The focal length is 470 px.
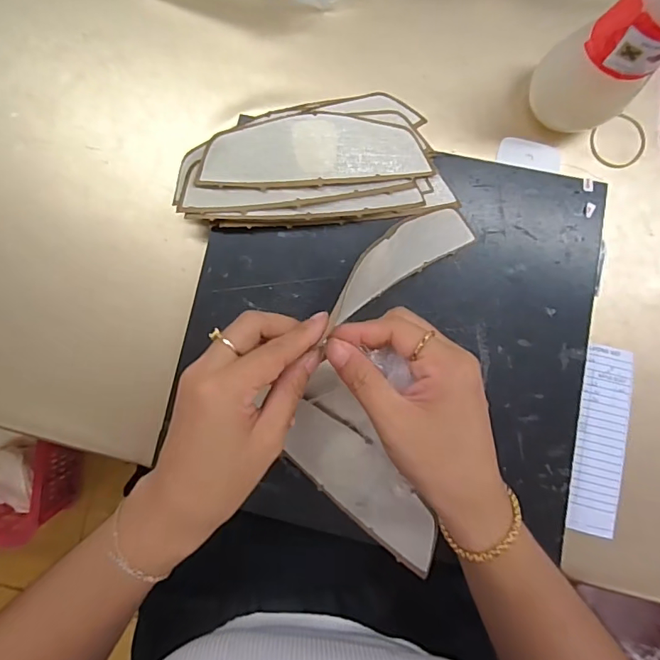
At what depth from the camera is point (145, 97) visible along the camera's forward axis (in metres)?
0.38

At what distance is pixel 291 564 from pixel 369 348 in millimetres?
208

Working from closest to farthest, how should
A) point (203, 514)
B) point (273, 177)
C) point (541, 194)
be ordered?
point (203, 514)
point (273, 177)
point (541, 194)

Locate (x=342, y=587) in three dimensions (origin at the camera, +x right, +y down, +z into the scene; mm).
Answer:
(6, 185, 390)

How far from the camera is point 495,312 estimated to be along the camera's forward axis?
0.38 meters

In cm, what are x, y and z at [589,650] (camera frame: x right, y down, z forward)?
(13.7, 16.7, 30.3)

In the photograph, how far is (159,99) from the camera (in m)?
0.38

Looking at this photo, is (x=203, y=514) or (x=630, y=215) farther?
(x=630, y=215)

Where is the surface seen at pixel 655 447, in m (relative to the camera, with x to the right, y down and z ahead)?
(0.252, 0.085, 0.416)

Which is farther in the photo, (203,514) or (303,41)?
(303,41)

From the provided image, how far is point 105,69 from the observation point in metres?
0.38

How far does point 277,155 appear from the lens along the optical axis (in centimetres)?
33.0

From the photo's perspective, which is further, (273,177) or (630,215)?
(630,215)

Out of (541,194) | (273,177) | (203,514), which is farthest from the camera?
(541,194)

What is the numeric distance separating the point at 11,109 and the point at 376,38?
1.103 ft

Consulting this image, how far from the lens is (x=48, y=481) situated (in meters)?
0.99

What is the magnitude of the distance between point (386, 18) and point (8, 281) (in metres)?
0.41

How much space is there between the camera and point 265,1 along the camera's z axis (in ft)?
1.25

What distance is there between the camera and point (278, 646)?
0.933ft

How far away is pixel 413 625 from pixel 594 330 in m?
0.26

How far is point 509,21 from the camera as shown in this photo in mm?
397

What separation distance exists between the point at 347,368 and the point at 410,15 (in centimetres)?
33.0

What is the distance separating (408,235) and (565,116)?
179mm
